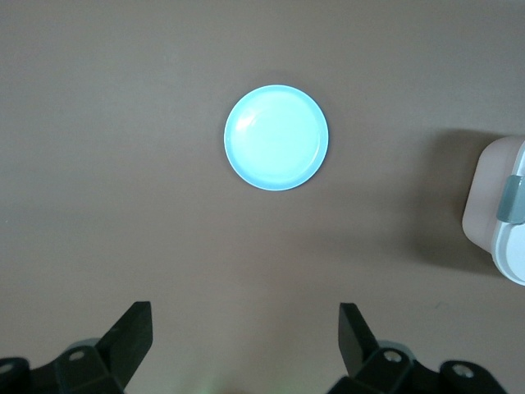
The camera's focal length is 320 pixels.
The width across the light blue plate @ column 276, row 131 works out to 18.6cm.
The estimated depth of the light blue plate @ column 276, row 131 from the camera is 57.4cm.
